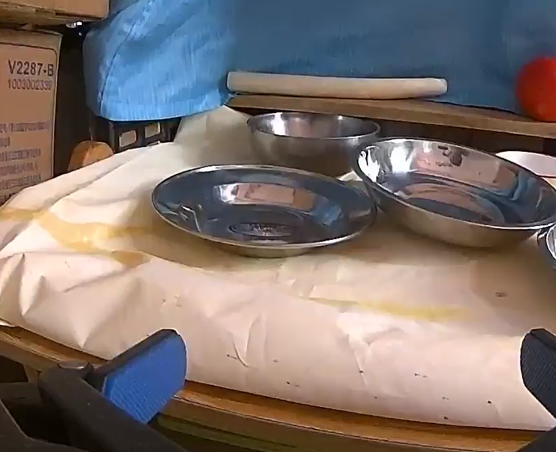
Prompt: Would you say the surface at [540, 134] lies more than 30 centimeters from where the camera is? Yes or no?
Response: yes

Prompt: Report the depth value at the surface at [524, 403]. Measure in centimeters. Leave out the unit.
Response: 18.1

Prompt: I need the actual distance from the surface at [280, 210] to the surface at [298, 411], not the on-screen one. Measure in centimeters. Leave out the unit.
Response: 20.8

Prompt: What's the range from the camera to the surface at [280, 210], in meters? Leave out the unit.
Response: 0.393

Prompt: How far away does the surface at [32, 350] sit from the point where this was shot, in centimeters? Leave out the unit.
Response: 23.5

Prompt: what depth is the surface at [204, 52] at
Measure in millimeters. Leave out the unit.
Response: 502

